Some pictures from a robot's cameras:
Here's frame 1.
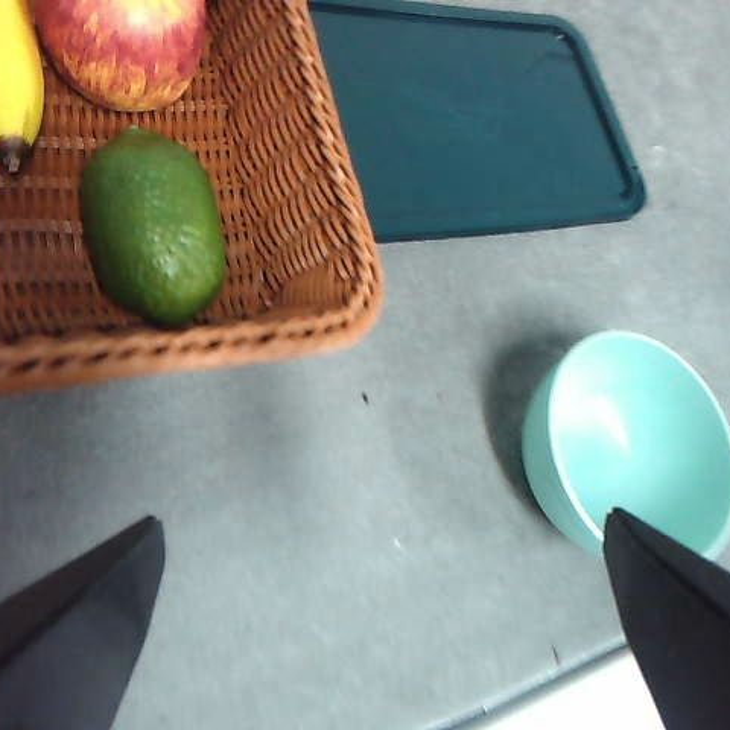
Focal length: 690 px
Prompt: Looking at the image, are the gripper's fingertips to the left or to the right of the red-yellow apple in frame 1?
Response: right

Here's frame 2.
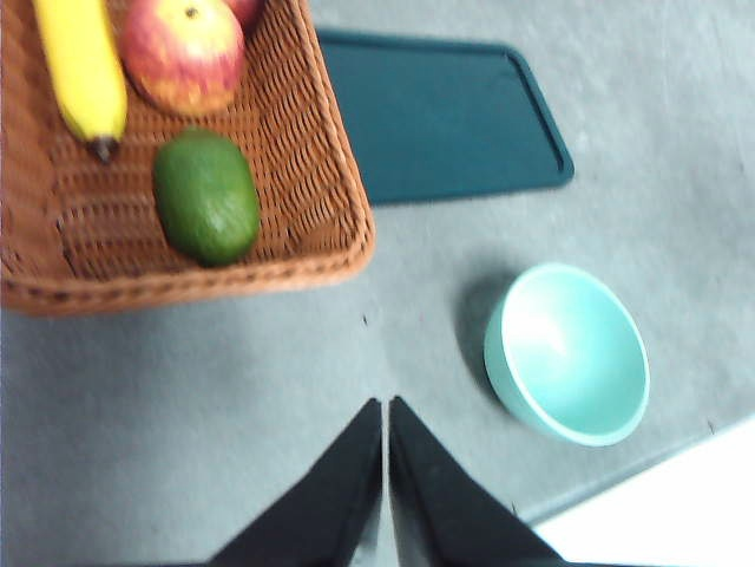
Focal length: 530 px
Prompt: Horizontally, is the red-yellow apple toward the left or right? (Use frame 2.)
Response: left

